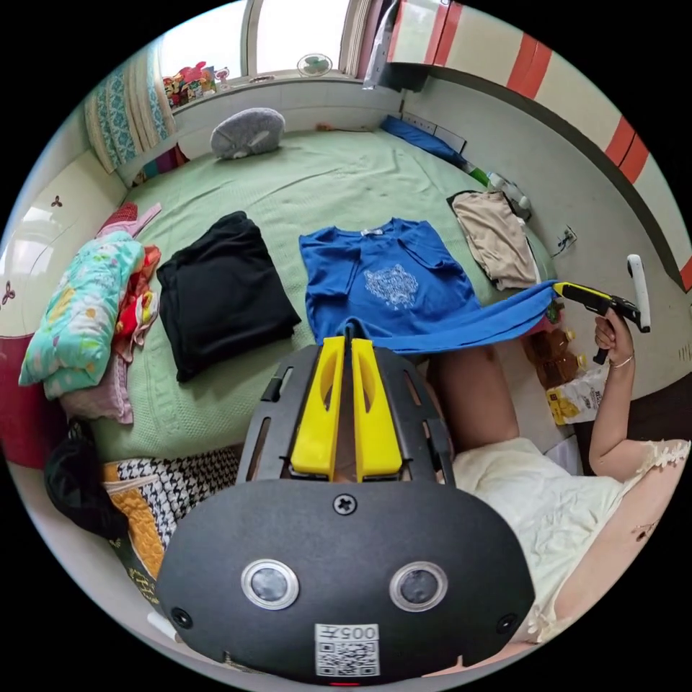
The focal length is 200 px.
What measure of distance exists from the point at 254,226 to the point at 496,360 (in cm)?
62.9

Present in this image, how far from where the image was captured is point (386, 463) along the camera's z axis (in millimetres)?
63

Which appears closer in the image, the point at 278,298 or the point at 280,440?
the point at 280,440

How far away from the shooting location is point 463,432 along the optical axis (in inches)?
15.20

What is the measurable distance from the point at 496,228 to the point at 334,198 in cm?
53.8

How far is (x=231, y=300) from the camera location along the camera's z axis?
349 millimetres

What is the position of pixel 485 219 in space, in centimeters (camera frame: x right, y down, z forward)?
(44.4, -42.5, 48.5)

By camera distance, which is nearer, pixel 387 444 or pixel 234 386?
pixel 387 444

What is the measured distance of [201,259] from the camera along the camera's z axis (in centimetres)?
36.1

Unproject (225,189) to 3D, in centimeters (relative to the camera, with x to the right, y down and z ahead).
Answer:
(-48.8, -63.1, 55.1)

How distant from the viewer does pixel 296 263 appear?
458 millimetres

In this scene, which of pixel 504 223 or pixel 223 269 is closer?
pixel 223 269

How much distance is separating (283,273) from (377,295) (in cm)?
22.7

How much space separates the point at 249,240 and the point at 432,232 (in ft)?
1.674

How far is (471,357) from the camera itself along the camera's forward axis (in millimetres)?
379

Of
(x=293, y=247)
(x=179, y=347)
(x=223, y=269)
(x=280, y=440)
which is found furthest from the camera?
(x=293, y=247)

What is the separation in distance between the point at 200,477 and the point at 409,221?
0.949m

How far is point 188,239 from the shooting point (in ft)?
1.514

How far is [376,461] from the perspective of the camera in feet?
0.209

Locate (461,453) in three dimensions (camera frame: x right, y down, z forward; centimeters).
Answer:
(25.9, 23.6, 38.8)

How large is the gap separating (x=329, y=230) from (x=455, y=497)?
1.916 feet

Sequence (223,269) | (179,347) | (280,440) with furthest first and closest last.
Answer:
(223,269) > (179,347) > (280,440)

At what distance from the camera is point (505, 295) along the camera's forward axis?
52.6 cm
